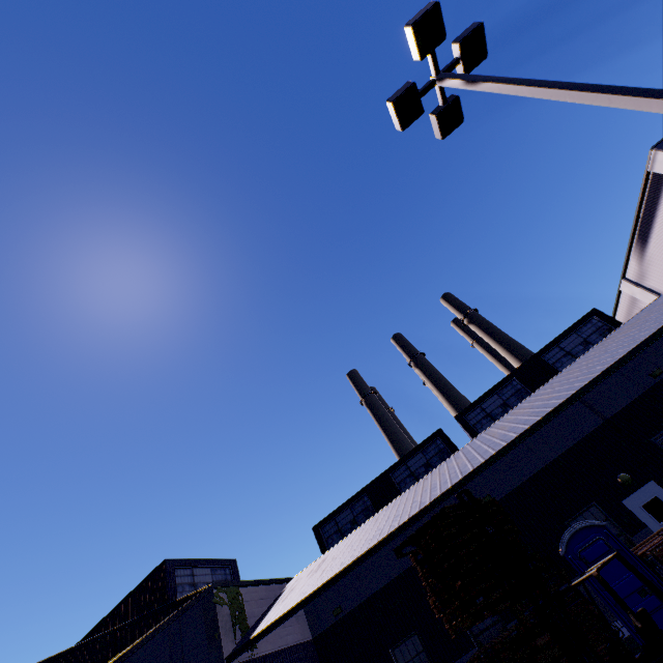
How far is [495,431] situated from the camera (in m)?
14.8

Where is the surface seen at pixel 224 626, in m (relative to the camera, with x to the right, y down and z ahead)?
(-4.18, 11.50, 12.93)

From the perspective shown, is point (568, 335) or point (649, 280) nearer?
point (649, 280)

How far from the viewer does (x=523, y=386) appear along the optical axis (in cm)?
2023

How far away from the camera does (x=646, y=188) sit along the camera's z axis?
1373 cm

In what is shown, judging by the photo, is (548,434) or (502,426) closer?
(502,426)

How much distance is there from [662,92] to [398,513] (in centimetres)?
1426

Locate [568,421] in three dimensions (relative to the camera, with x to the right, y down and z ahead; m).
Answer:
(11.22, 4.25, 15.71)

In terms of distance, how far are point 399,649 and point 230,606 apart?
25.4 ft

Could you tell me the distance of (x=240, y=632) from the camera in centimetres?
1355

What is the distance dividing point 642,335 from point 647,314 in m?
4.06

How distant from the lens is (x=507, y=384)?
20.8m

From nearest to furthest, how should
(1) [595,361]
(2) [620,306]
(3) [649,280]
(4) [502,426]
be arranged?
(1) [595,361], (4) [502,426], (3) [649,280], (2) [620,306]

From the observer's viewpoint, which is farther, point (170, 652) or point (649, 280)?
point (649, 280)

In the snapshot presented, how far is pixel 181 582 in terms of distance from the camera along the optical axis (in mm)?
16422

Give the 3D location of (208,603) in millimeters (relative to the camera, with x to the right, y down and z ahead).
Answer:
(-4976, 11023, 13438)

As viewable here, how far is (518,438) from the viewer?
434 inches

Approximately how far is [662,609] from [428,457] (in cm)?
1300

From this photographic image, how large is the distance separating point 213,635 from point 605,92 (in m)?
18.9

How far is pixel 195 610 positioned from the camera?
1377 centimetres

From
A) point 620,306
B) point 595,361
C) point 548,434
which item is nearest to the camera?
point 595,361

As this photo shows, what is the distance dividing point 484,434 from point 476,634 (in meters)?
8.06

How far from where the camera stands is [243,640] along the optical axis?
1260 centimetres
